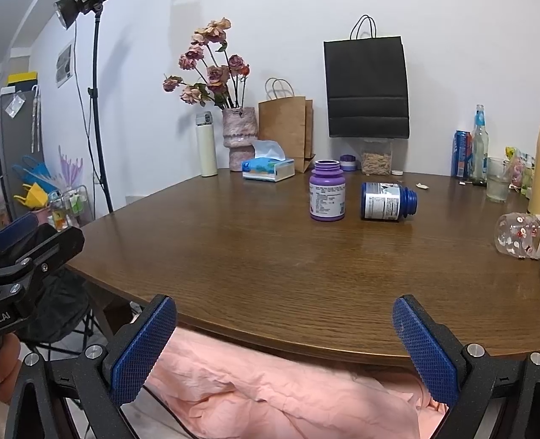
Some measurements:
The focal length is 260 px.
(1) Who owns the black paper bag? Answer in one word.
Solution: Unknown
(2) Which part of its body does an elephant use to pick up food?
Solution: Its trunk
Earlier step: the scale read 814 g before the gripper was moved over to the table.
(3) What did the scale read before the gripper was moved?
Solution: 814 g
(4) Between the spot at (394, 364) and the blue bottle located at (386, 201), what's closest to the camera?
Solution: the spot at (394, 364)
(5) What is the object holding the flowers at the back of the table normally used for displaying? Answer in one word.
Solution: Flowers
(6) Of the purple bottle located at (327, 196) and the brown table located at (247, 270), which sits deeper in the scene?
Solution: the purple bottle
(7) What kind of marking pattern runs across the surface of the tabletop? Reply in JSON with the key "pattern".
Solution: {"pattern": "wood grain"}
